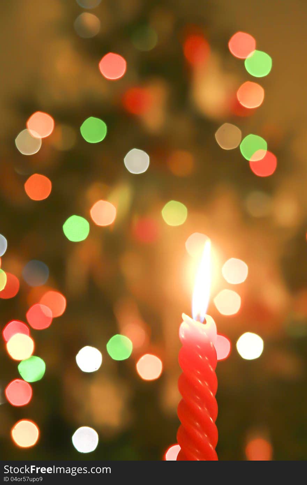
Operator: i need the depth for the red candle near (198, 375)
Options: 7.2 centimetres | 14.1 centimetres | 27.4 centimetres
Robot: 27.4 centimetres
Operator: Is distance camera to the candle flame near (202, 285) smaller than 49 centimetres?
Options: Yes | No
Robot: Yes
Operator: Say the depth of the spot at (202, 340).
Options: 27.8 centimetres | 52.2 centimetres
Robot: 27.8 centimetres
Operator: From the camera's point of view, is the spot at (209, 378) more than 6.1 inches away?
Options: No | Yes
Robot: Yes
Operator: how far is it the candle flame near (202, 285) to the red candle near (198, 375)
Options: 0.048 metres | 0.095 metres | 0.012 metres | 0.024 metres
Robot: 0.048 metres
